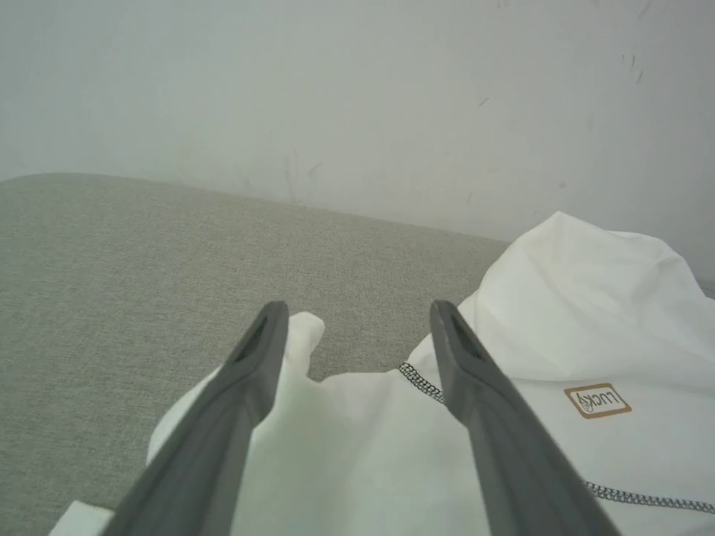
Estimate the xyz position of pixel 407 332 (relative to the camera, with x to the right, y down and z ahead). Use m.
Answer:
(0.033, 0.043, 0.244)

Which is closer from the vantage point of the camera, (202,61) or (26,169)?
(202,61)

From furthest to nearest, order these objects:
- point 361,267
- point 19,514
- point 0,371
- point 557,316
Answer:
point 361,267 > point 557,316 > point 0,371 > point 19,514

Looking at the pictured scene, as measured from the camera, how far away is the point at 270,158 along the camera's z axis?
1.700 feet

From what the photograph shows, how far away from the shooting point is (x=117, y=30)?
0.43 meters

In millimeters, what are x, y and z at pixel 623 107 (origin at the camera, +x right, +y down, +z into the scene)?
(346, -209, 452)

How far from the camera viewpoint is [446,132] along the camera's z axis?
48.4 centimetres

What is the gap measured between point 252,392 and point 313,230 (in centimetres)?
27.7

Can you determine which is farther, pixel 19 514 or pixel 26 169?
pixel 26 169

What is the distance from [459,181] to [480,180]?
1.19 inches

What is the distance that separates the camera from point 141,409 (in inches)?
7.18

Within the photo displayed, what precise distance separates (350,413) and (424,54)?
415 mm

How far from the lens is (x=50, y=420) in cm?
17.2

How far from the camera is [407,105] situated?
1.524ft

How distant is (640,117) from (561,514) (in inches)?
22.95

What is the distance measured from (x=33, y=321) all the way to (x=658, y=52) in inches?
25.82

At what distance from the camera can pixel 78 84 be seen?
46.8 cm

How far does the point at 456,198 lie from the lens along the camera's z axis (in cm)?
54.1

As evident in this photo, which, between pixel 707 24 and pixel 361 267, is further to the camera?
pixel 707 24

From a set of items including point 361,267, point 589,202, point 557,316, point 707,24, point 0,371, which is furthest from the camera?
point 589,202

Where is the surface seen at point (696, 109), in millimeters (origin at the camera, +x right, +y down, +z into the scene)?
(447, -209, 446)

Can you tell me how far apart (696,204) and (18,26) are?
3.145 ft

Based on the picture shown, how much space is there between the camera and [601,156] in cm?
49.3
